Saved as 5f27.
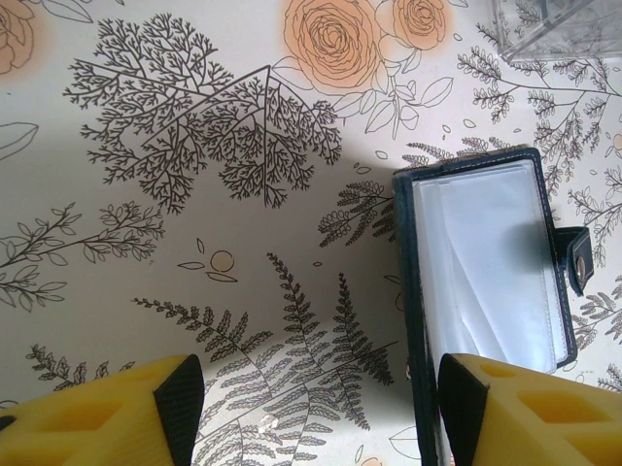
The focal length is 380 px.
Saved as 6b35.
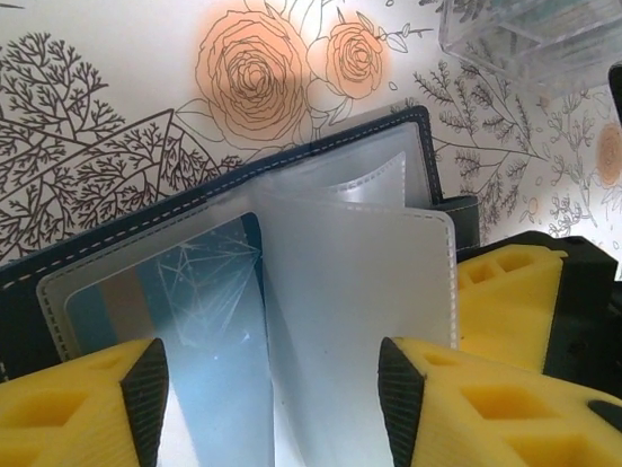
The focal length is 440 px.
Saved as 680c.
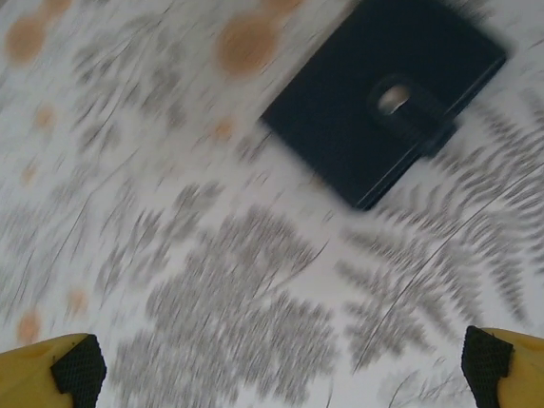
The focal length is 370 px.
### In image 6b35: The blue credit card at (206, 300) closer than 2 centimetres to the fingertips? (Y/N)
N

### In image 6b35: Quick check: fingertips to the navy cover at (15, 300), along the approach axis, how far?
Something like 0.7 centimetres.

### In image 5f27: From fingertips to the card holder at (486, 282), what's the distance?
I'd put it at 9.3 centimetres.

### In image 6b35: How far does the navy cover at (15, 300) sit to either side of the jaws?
Close to 5.7 centimetres left.

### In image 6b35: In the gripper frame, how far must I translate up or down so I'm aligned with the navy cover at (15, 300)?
That's 1.0 centimetres up, gripper frame.

